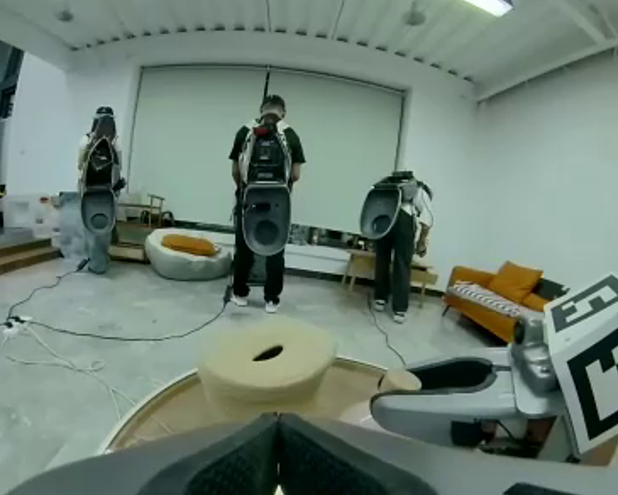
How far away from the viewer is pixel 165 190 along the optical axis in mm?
3348

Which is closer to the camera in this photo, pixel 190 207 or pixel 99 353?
pixel 99 353

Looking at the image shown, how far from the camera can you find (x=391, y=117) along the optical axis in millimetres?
3362

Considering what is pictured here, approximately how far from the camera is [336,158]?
11.149 ft

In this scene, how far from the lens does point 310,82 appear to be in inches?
128.99

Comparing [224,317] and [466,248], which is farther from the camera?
[466,248]

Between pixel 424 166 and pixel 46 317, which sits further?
pixel 424 166

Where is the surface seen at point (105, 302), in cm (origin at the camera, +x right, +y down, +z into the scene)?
(-148.2, 35.7, 147.4)

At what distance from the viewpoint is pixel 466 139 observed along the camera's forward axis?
10.662 ft

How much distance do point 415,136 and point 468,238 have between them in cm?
152.7

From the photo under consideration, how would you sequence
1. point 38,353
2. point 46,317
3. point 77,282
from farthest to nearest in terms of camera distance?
point 77,282 > point 46,317 > point 38,353

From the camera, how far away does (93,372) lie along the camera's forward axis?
82.5cm

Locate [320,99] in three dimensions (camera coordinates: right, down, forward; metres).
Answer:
(0.196, -2.004, 3.310)

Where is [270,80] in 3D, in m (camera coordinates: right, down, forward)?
(-0.467, -2.307, 3.249)

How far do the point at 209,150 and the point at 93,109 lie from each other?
197.5 centimetres

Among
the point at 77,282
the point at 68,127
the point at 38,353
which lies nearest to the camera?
the point at 38,353

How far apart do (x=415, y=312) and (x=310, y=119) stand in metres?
2.745

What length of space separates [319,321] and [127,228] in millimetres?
2822

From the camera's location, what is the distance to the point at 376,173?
3438mm

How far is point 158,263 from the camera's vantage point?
238.1 centimetres

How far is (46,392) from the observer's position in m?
0.602

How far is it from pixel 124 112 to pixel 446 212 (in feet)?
15.224

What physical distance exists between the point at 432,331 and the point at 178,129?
13.229ft
